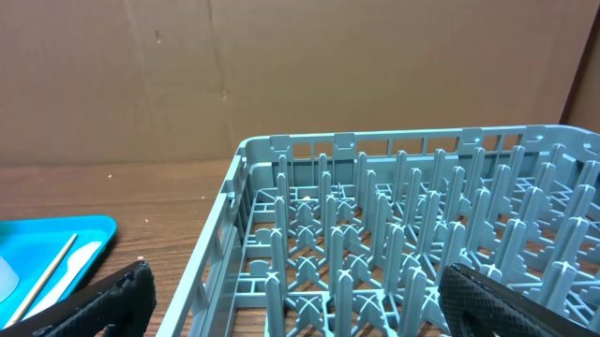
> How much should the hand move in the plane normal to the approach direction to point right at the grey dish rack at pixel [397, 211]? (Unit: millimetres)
141 mm to the right and 168 mm down.
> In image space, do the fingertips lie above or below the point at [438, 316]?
Above.
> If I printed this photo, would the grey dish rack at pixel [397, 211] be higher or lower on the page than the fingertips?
Higher.
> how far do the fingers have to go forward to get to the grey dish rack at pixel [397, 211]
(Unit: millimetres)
Approx. 301 mm.
